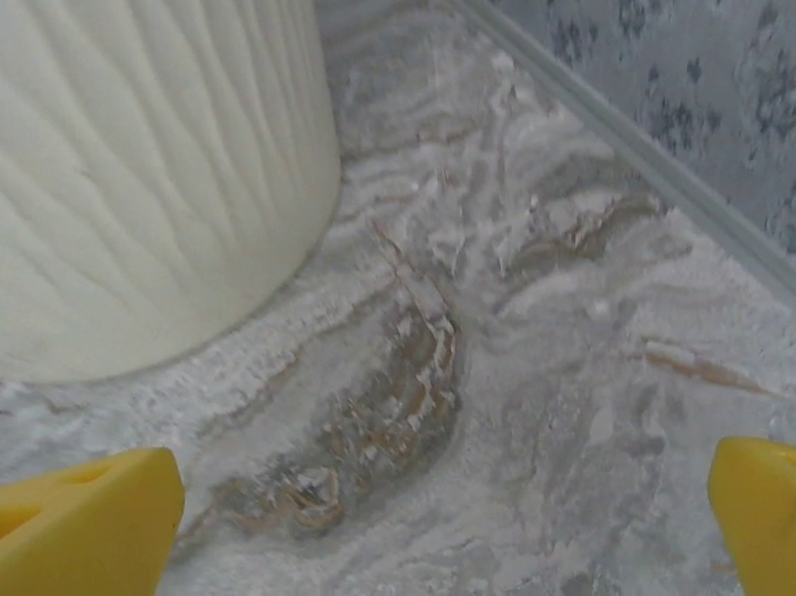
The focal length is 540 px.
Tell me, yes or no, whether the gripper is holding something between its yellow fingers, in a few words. No, it's holding nothing.
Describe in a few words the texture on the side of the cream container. Raised wavy ridges
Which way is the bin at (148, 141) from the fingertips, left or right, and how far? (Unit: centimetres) Something like 9 cm to the left.
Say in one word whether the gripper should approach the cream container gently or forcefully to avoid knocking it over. Gently
